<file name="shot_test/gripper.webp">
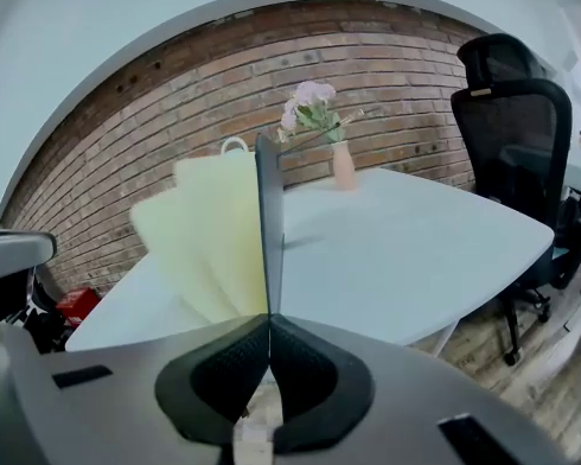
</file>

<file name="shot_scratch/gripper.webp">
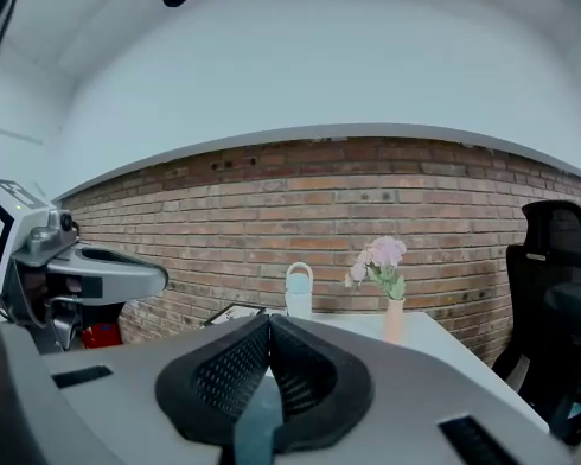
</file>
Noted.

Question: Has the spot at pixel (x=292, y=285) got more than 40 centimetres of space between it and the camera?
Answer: yes

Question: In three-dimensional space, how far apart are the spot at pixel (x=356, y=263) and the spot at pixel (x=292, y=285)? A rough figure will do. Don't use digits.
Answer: twenty centimetres

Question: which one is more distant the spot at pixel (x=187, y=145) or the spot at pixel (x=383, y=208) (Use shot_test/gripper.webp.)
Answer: the spot at pixel (x=187, y=145)

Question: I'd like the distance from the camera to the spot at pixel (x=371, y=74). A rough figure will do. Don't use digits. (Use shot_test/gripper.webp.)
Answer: fifty-one centimetres

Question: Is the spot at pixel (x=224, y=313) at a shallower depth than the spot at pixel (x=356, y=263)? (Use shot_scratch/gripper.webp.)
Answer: no

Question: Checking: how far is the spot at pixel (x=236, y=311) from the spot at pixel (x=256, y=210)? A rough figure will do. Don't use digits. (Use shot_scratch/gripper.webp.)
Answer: forty-one centimetres

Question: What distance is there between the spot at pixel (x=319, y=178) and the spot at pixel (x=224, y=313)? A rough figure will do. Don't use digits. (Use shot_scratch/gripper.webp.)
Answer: sixty-four centimetres

